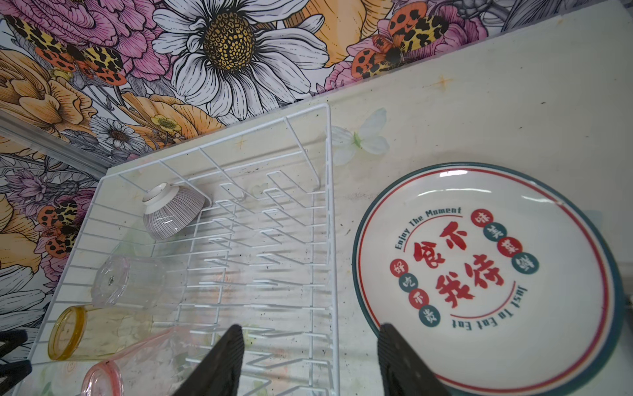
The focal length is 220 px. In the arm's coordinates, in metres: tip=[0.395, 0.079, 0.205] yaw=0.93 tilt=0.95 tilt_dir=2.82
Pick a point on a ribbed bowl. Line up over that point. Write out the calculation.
Ribbed bowl: pixel (171, 212)
Going straight down, the gripper lands at: (375, 322)
Offset right in the picture ≈ -0.309 m
Offset up in the picture ≈ 0.157 m
Picture right, in the arm's axes = (cos(yaw), sin(yaw)) = (cos(0.93), sin(0.93)) = (0.598, 0.802)
Picture up, in the arm's axes = (-sin(yaw), cos(yaw)) = (-0.802, 0.598)
Move = offset right · picture right + offset up · picture up = -0.309 · (0.598, 0.802) + 0.157 · (-0.802, 0.598) = (-0.311, -0.154) m
Target = tip + move = (0.395, 0.079) + (-0.311, -0.154) = (0.084, -0.075) m
Distance to move = √((-0.311)² + (-0.154)²) = 0.347 m
Lined up already (within 0.02 m)? 0.347 ≥ 0.02, so no
